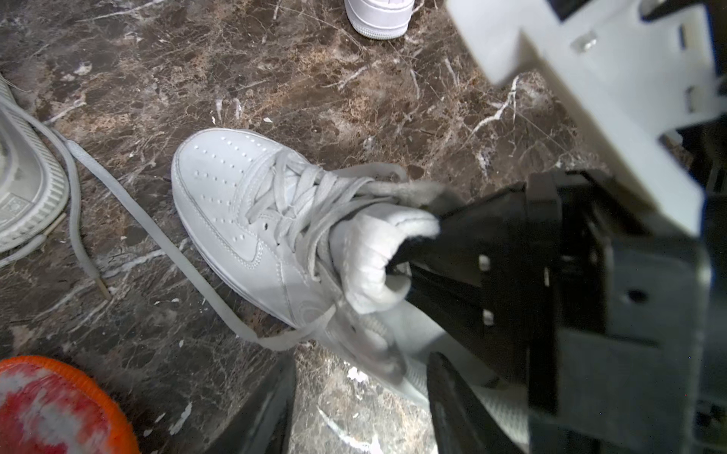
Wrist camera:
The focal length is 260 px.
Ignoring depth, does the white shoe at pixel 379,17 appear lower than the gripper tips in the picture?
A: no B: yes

A: no

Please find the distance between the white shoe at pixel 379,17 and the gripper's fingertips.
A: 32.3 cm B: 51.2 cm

A: 32.3 cm

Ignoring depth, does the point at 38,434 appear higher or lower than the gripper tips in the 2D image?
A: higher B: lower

B: lower

